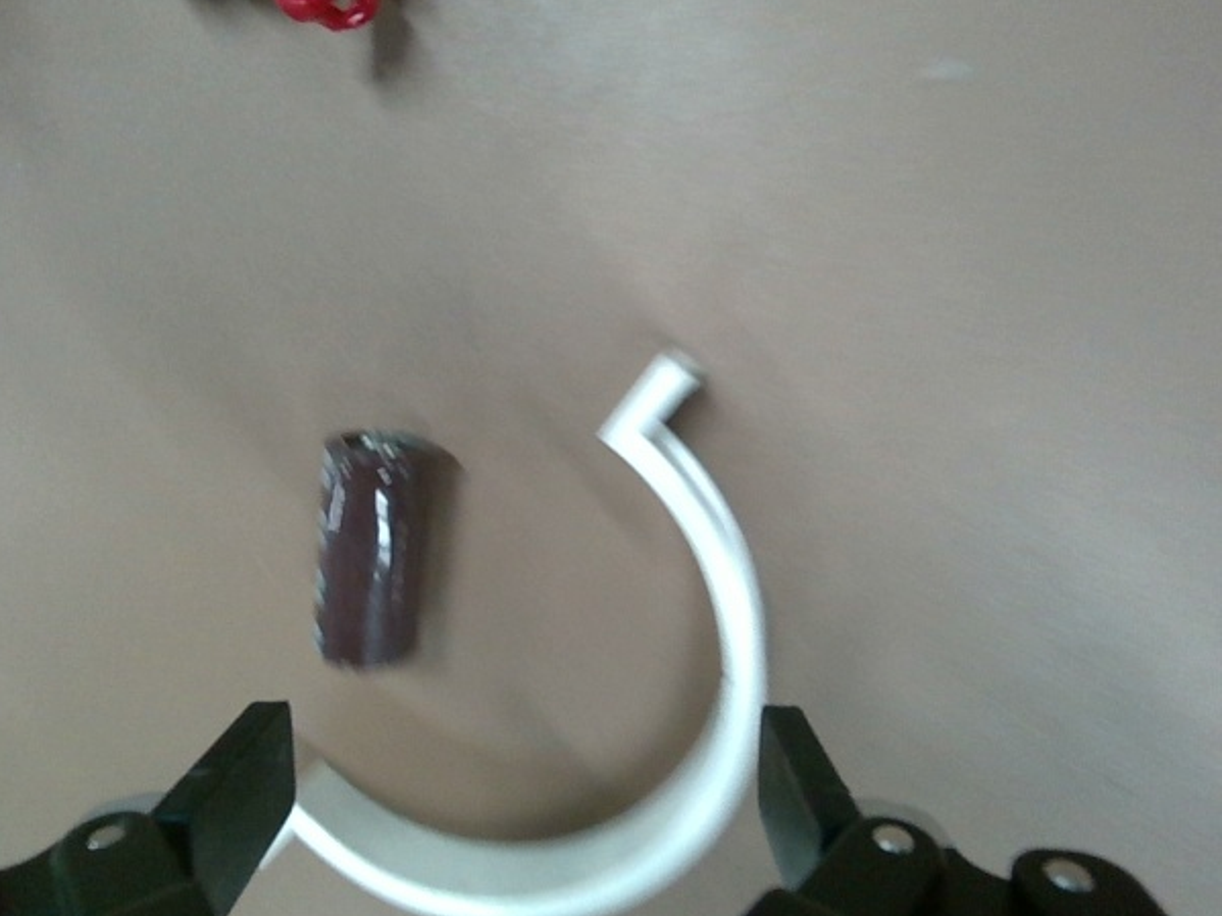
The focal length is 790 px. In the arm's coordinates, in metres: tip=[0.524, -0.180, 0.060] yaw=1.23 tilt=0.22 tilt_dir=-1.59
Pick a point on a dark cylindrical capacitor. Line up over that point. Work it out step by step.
Dark cylindrical capacitor: pixel (376, 547)
Going straight down, the gripper lands at: (586, 629)
Error right in the picture ≈ -0.051 m
Error up in the picture ≈ 0.028 m
Picture right, in the arm's axes = (cos(yaw), sin(yaw)) = (cos(1.23), sin(1.23)) = (0.334, 0.942)
Picture up, in the arm's axes = (-sin(yaw), cos(yaw)) = (-0.942, 0.334)
Move = error right × picture right + error up × picture up = -0.051 × (0.334, 0.942) + 0.028 × (-0.942, 0.334) = (-0.043, -0.039) m
New position = tip + move = (0.524, -0.180) + (-0.043, -0.039) = (0.481, -0.219) m
Distance to move = √((-0.043)² + (-0.039)²) = 0.058 m
Lined up before moving (within 0.02 m)? 0.058 ≥ 0.02, so no
